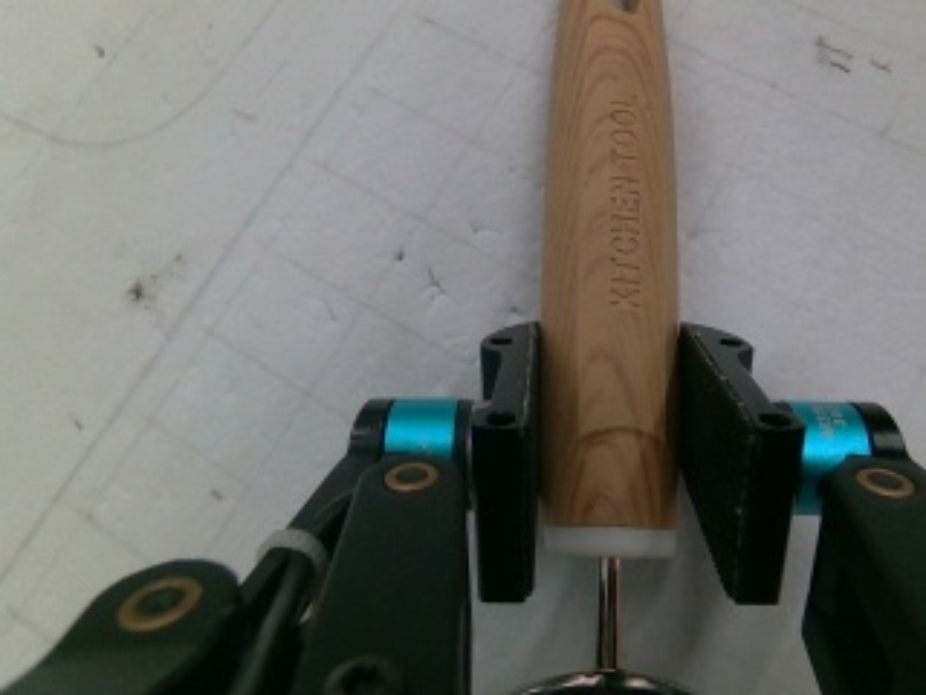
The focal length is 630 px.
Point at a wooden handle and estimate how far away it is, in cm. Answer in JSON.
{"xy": [612, 192], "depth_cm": 8.8}
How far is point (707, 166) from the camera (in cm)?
11.9
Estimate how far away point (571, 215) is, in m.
0.09
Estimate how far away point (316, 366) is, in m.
0.11
